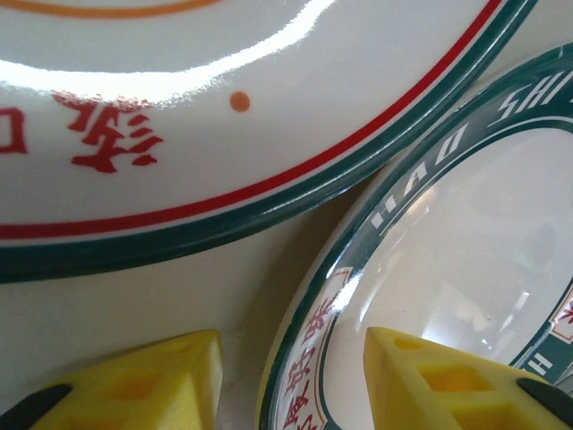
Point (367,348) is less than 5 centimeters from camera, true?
No.
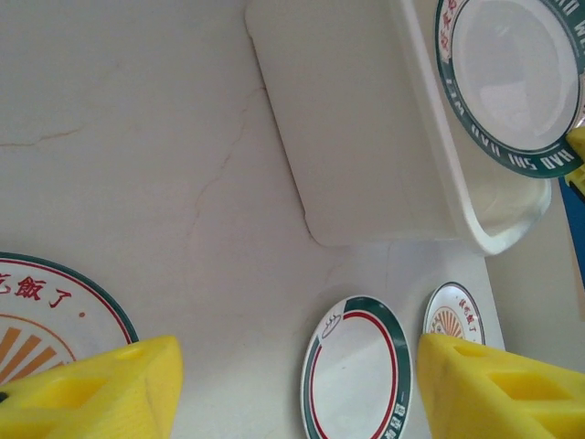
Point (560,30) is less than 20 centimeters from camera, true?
No.
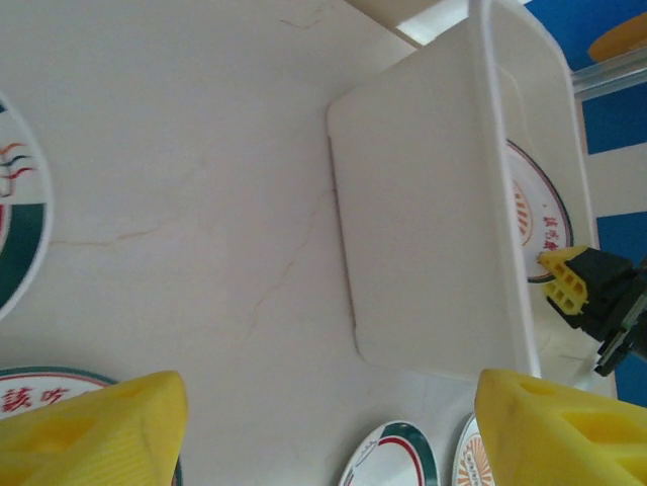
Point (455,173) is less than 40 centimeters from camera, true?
Yes.
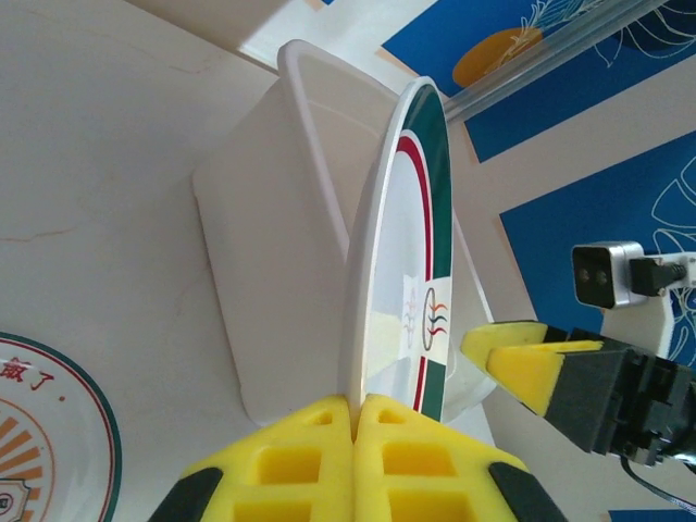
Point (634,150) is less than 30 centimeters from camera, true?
No.
